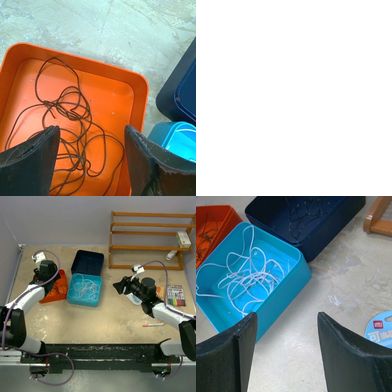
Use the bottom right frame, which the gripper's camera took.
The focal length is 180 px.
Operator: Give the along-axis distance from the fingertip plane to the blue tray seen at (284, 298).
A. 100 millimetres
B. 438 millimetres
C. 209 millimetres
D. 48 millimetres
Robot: A
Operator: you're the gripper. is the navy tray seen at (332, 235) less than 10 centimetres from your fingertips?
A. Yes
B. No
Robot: B
